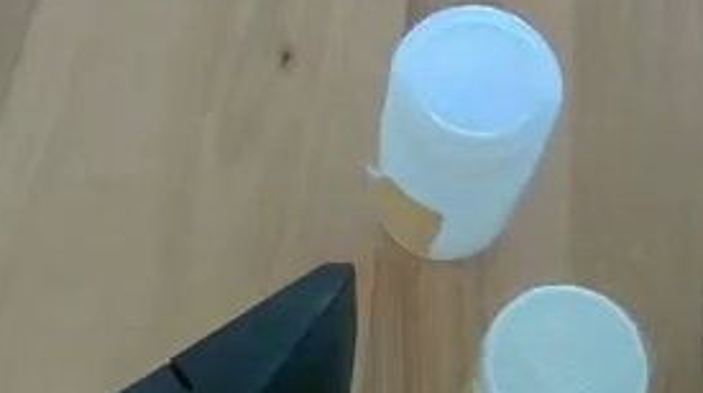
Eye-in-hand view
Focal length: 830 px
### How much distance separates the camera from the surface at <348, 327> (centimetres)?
about 10.3 cm

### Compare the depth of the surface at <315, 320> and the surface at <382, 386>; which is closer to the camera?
the surface at <315, 320>

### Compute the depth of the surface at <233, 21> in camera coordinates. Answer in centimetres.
about 22.4 cm

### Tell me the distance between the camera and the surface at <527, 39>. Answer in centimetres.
about 15.0 cm

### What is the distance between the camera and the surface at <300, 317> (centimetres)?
about 9.2 cm

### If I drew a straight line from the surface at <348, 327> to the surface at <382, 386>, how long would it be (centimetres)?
about 9.0 cm

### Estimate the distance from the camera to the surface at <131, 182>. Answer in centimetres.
about 20.7 cm

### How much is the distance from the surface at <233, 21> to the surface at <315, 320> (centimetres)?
about 14.8 cm

